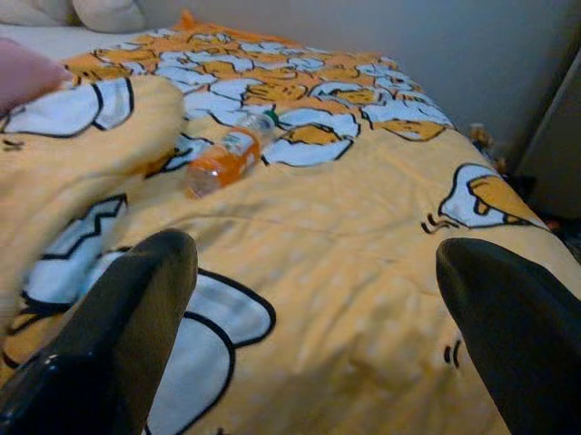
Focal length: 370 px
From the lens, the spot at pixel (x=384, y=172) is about 495mm away.
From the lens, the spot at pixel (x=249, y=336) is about 320mm away.
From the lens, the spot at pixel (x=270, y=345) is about 319mm away.
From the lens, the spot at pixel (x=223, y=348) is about 319mm away.
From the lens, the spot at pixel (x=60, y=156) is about 366mm away.
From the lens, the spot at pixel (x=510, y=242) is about 402mm away.
